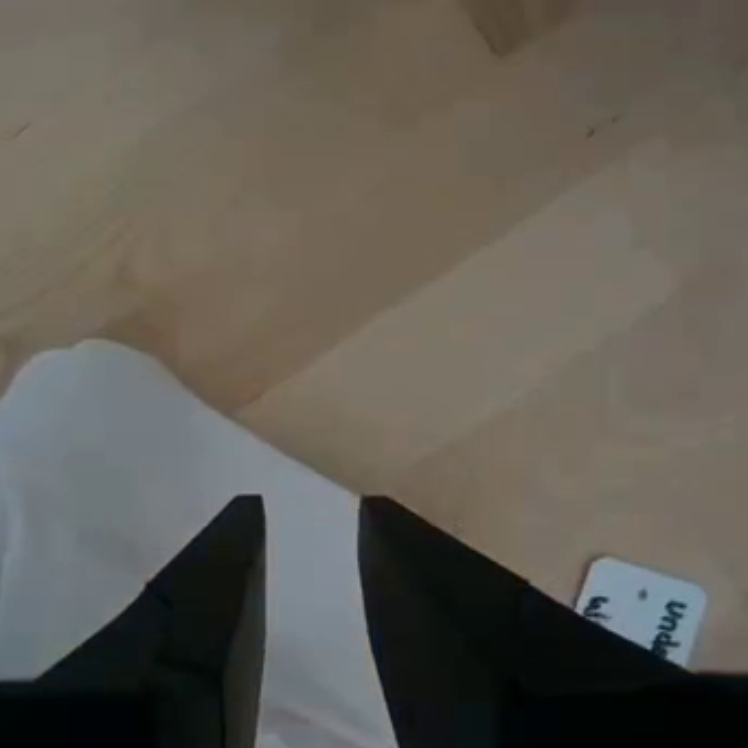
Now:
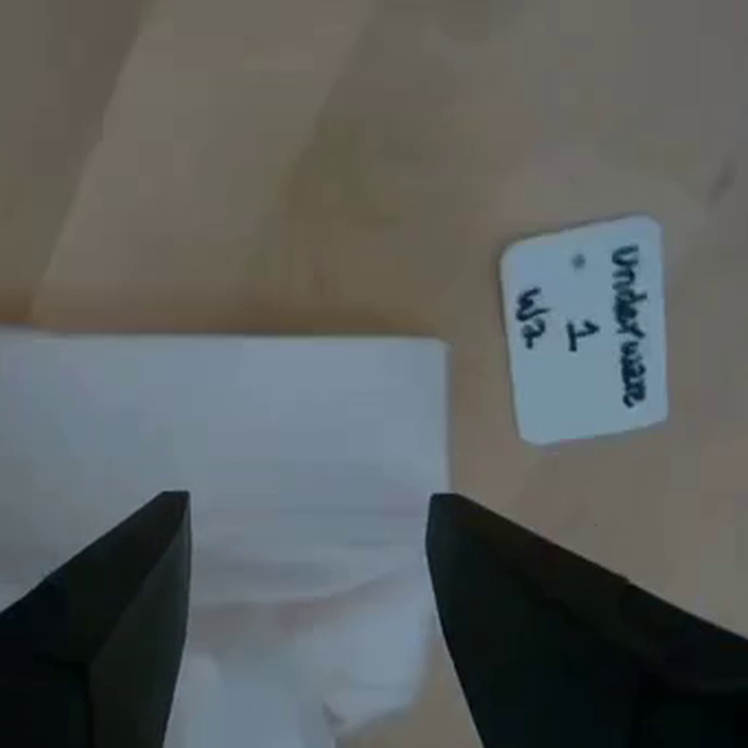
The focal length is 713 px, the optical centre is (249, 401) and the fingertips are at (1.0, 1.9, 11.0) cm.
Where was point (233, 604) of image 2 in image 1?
[305, 716]
